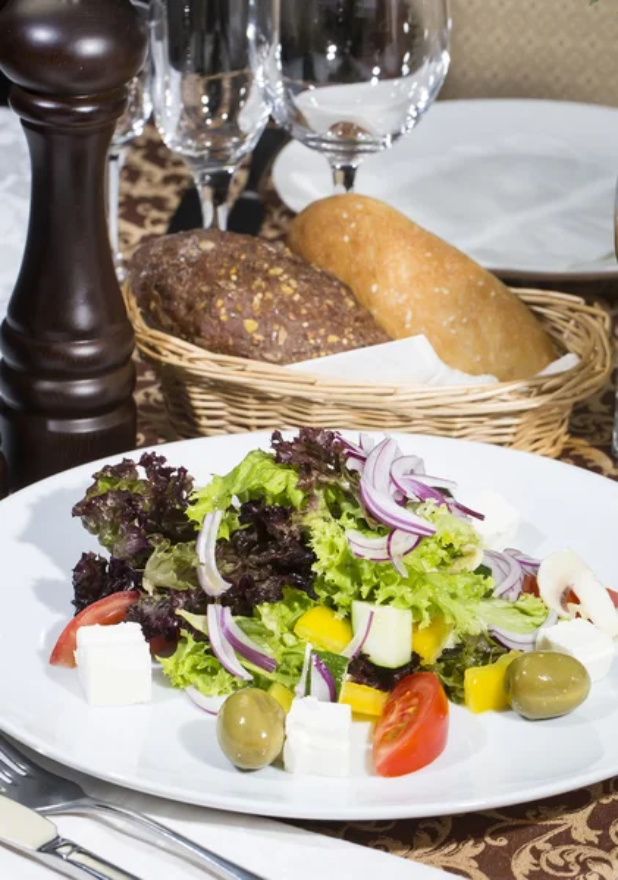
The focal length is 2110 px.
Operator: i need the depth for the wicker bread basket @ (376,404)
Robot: The wicker bread basket @ (376,404) sits about 0.990m away.
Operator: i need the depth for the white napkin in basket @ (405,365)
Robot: The white napkin in basket @ (405,365) sits about 1.050m away.
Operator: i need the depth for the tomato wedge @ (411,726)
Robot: The tomato wedge @ (411,726) sits about 0.774m away.
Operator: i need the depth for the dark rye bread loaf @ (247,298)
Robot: The dark rye bread loaf @ (247,298) sits about 1.057m away.
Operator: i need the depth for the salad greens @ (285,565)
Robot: The salad greens @ (285,565) sits about 0.846m away.
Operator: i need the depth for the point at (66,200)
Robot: The point at (66,200) sits about 0.956m away.
